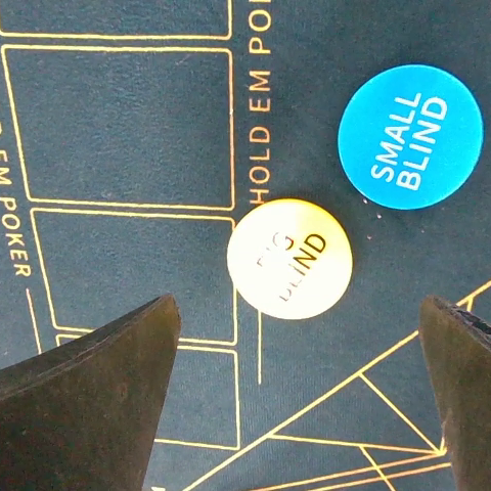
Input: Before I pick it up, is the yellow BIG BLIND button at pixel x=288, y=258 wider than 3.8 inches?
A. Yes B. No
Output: B
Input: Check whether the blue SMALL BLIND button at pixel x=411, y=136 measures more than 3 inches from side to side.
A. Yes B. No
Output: B
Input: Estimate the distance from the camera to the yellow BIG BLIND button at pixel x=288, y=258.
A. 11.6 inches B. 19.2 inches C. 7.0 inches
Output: C
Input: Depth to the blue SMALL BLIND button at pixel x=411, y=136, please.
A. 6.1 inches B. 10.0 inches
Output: A
